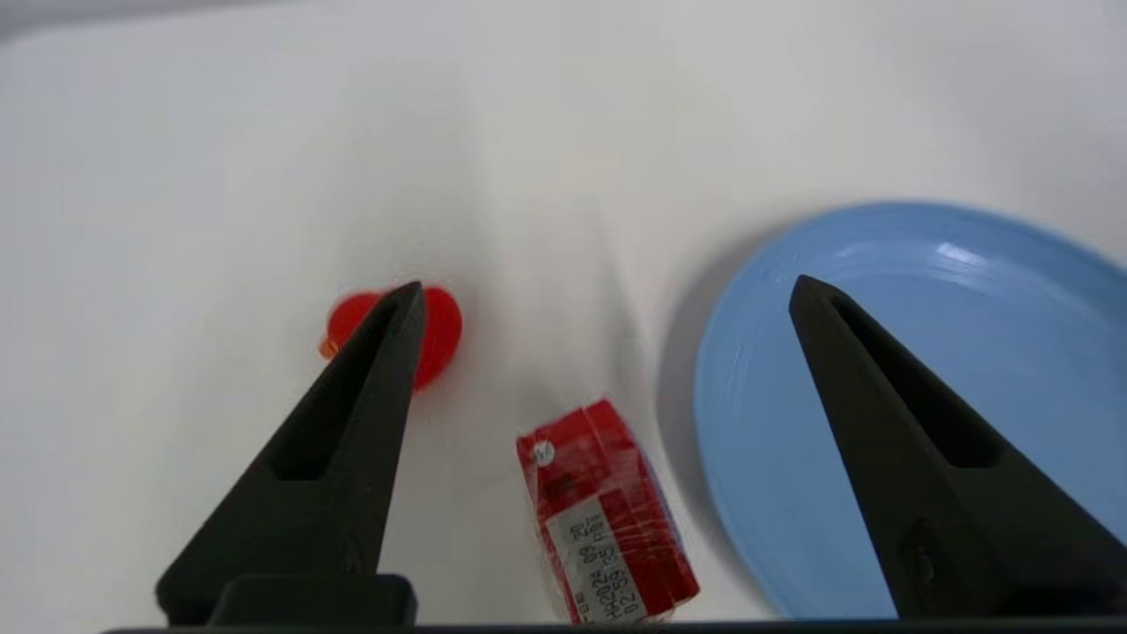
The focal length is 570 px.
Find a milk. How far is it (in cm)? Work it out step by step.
Position in the image: (607, 516)
Opposite edges: (542, 543), (661, 495)
Span in the image = √((661 − 542)² + (543 − 495)²) = 128 px
True span ≈ 2.9 cm
Distance from the camera = focal length × true span / span in the image = 570 × 2.9 / 128 = 12.9 cm
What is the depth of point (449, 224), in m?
0.283
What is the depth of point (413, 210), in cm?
28.8
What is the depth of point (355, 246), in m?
0.276
